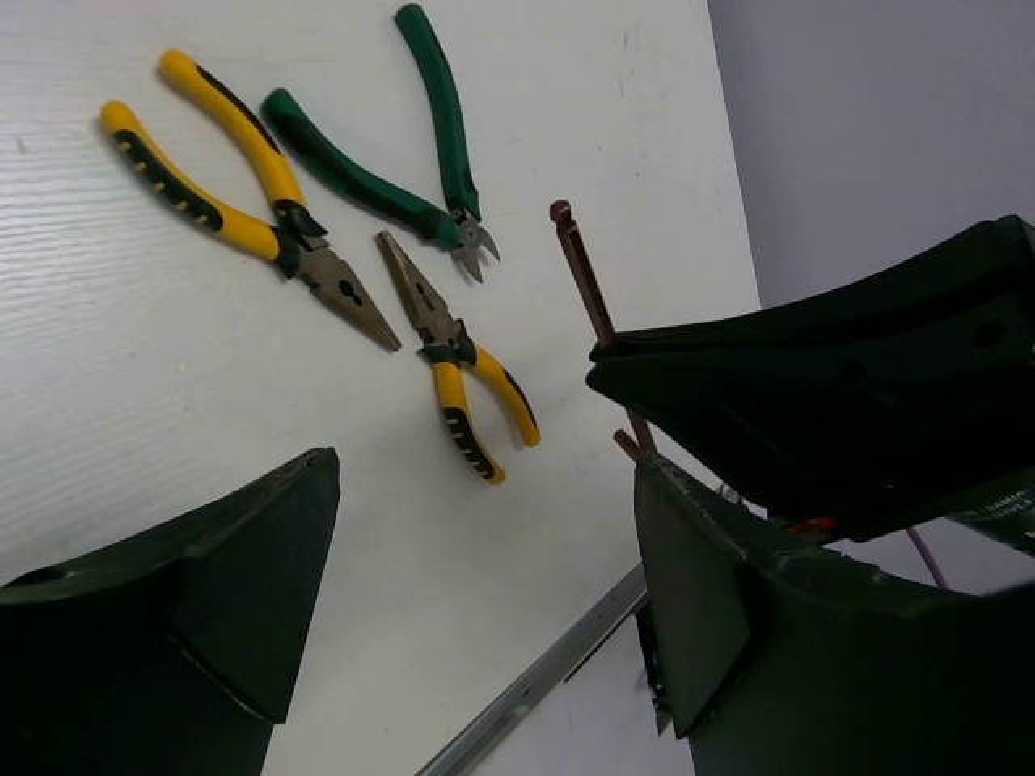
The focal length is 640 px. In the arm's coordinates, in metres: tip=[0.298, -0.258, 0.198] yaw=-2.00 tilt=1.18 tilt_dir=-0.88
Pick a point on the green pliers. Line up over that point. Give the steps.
Green pliers: at (455, 227)
Spot straight below the gripper: (191, 459)
Error right in the image ≈ 0.129 m
Error up in the image ≈ 0.132 m
Image right, in the arm's axes = (cos(yaw), sin(yaw)) = (cos(-2.00), sin(-2.00)) = (-0.416, -0.909)
Image up, in the arm's axes = (-sin(yaw), cos(yaw)) = (0.909, -0.416)
Move = error right * image right + error up * image up = 0.129 * (-0.416, -0.909) + 0.132 * (0.909, -0.416) = (0.066, -0.172) m
Goal = tip + move = (0.298, -0.258) + (0.066, -0.172) = (0.364, -0.430) m
Distance to move = sqrt(0.066^2 + (-0.172)^2) = 0.184 m
Lined up to begin with (within 0.02 m)? 0.184 >= 0.02, so no
